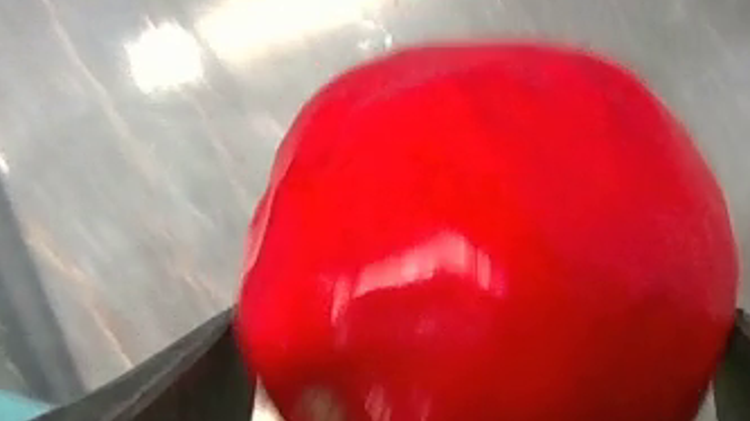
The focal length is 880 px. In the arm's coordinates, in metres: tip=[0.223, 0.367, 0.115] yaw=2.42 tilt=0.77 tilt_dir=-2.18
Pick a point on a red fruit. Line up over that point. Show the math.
Red fruit: pixel (487, 311)
Going straight down, the gripper lands at: (484, 334)
Error right in the image ≈ 0.004 m
Error up in the image ≈ 0.011 m
Image right, in the arm's axes = (cos(yaw), sin(yaw)) = (cos(2.42), sin(2.42)) = (-0.751, 0.661)
Image up, in the arm's axes = (-sin(yaw), cos(yaw)) = (-0.661, -0.751)
Move = error right × image right + error up × image up = 0.004 × (-0.751, 0.661) + 0.011 × (-0.661, -0.751) = (-0.010, -0.006) m
New position = tip + move = (0.223, 0.367) + (-0.010, -0.006) = (0.213, 0.361) m
Length of the move = √((-0.010)² + (-0.006)²) = 0.012 m
Lined up before moving (within 0.02 m)? 0.012 < 0.02, so yes
